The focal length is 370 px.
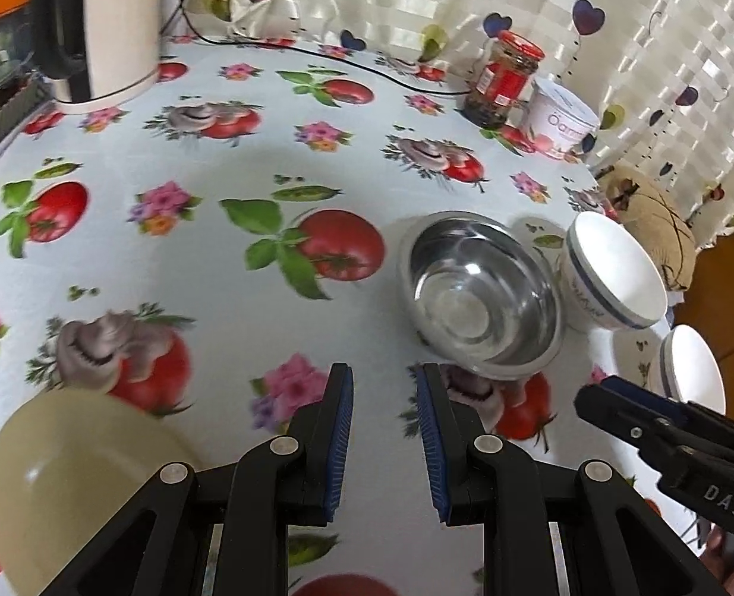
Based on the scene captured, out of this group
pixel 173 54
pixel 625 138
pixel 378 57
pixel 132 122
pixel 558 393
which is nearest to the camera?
pixel 558 393

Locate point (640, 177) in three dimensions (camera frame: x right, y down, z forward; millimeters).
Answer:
(567, -246, 573)

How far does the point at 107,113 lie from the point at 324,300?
32.1cm

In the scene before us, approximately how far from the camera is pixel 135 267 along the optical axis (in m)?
0.211

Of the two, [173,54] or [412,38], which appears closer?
[173,54]

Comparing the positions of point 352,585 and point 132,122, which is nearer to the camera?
point 352,585

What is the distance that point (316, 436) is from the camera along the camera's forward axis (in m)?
0.083

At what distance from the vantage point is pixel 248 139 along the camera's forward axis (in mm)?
301

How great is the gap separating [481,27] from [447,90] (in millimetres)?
115

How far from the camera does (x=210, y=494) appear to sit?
6.4cm

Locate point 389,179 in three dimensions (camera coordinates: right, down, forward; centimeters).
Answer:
(2.0, -10.7, 31.9)

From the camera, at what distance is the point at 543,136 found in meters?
0.429

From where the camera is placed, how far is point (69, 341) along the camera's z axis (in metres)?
0.172

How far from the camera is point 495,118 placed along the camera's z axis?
422 mm

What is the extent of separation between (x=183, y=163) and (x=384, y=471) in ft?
0.914

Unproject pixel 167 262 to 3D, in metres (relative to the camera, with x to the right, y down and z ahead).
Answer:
(-0.135, -0.023, 0.219)

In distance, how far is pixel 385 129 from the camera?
36.4 centimetres

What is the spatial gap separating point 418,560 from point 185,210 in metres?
0.278

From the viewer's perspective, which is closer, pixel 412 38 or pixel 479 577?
pixel 479 577

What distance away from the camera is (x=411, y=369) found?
0.744 feet

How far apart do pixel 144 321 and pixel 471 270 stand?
231 millimetres

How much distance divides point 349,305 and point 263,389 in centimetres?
7.9

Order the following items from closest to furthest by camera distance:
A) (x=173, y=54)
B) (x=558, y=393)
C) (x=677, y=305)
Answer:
1. (x=558, y=393)
2. (x=173, y=54)
3. (x=677, y=305)
